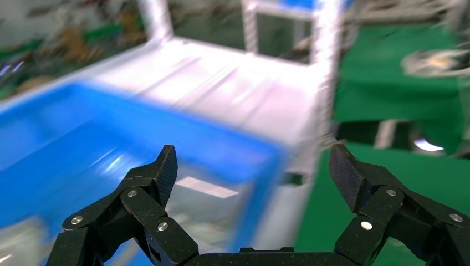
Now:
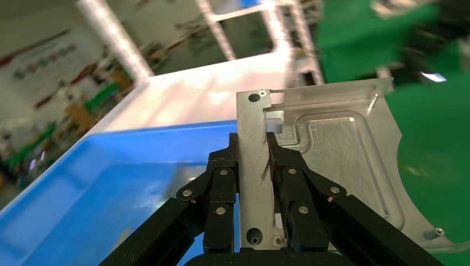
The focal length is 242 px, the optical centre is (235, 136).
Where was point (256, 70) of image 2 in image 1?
[282, 81]
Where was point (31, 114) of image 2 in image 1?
[20, 20]
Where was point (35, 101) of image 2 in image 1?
[29, 6]
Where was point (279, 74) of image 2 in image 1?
[304, 95]
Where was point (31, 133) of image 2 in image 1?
[12, 39]
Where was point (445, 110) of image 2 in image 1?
[445, 195]
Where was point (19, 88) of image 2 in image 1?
out of view
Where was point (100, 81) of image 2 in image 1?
[107, 15]
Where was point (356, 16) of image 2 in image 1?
[384, 61]
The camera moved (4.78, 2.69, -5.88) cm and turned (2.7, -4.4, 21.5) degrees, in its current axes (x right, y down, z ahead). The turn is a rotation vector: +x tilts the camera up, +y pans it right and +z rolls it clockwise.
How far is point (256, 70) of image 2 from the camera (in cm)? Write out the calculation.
In image 1: (282, 81)
Lens distortion: small
Without the rotation = (282, 81) rotated by (-2.7, 4.4, -21.5) degrees = (279, 75)
Parallax in x = 279 - 256 = 23 px
Pixels from centre = 279 - 235 = 44 px
Depth = (focal length * move right - pixels from centre * move ahead) / parallax = (242 * 4.78 - 44 * (-5.88)) / 23 = (1156.76 - (-258.72)) / 23 = 1415.48 / 23 = 61.5 cm
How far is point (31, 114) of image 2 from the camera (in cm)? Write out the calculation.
In image 1: (20, 20)
Lens distortion: small
Without the rotation = (20, 20) rotated by (-2.7, 4.4, -21.5) degrees = (31, 117)
Parallax in y = 117 - 114 = 3 px, too small to triangulate
Depth ~ 343.2 cm
